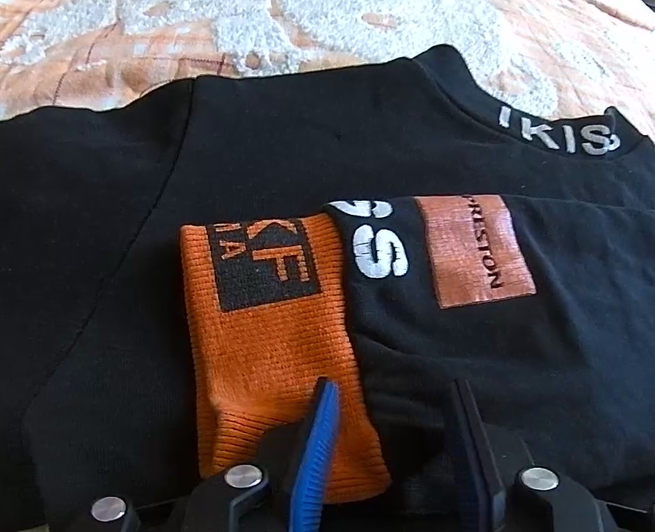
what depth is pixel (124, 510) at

Around 6.8 cm.

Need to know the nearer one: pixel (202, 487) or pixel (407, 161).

Pixel (202, 487).

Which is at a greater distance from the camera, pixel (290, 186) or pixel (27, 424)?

Pixel (290, 186).

